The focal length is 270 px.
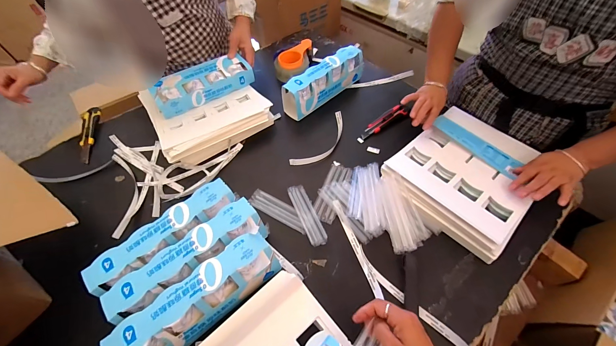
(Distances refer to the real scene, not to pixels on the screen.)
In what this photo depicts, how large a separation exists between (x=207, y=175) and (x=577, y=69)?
0.80 m

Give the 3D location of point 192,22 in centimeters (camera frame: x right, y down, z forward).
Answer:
(-32.8, -42.8, 75.9)

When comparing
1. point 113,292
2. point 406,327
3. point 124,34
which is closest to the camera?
point 406,327

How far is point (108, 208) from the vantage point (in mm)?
631

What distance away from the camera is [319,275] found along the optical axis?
20.55 inches

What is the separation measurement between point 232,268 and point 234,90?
526mm

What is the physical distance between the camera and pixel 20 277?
473 millimetres

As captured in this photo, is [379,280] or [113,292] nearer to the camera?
[113,292]

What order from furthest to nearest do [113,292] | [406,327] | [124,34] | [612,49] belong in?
[124,34] → [612,49] → [113,292] → [406,327]

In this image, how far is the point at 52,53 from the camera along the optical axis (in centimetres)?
75.1

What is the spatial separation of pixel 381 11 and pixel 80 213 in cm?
121.7

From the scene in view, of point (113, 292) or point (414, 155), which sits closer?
point (113, 292)

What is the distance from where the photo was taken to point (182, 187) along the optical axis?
63.3 centimetres

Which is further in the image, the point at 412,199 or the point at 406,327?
the point at 412,199

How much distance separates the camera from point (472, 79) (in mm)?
676

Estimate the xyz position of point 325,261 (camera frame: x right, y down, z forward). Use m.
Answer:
(0.034, 0.178, 0.536)

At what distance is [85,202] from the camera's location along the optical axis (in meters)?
0.62

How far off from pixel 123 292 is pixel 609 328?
913mm

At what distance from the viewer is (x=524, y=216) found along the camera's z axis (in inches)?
21.81

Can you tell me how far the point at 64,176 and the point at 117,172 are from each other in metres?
0.11

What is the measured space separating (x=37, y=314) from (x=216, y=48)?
781 millimetres

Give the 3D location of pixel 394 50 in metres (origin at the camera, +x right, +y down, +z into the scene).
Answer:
(0.370, -0.527, 1.146)

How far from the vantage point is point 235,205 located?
505 millimetres
